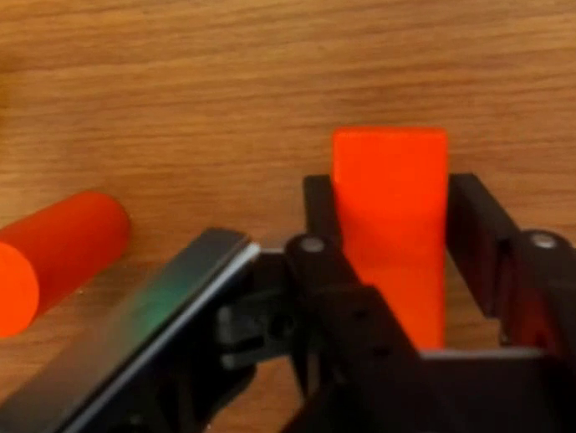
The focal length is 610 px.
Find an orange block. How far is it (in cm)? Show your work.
Pixel: (17, 270)
Opposite edges: (20, 220), (58, 301)
Size in pixels = √((58 - 20)² + (301 - 220)²) = 89 px
Actual size ≈ 2.8 cm
Distance = focal length · actual size / size in pixels = 610 · 2.8 / 89 = 19.2 cm
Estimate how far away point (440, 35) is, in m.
0.203
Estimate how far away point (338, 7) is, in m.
0.208
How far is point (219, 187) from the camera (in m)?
0.226
